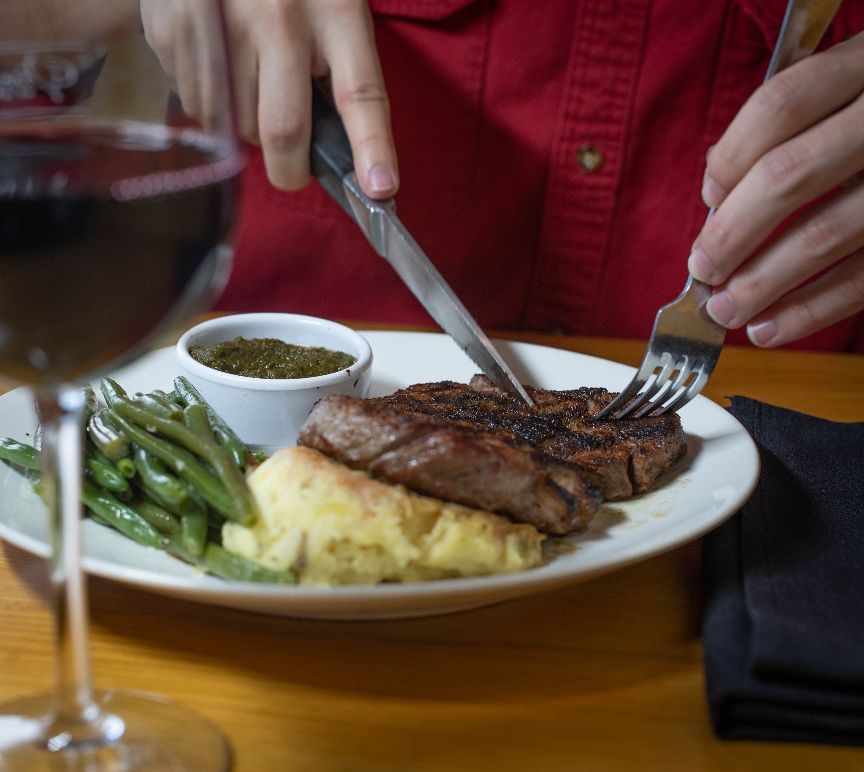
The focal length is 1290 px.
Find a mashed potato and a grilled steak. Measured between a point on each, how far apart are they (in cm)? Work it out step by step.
Mashed potato: pixel (370, 528), depth ≈ 40.7 cm
Grilled steak: pixel (499, 449), depth ≈ 44.4 cm
Gap in the image plane ≈ 4.9 cm
Depth gap = 44.4 − 40.7 = 3.7 cm
Distance = √(gap in the image plane² + depth gap²) = √(4.9² + 3.7²) = 6.1 cm
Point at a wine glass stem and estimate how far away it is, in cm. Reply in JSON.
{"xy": [67, 562], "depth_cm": 33.5}
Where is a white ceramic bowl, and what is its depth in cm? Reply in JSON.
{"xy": [272, 397], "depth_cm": 52.8}
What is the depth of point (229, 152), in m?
0.330
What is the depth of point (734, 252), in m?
0.531
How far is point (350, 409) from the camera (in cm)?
45.3
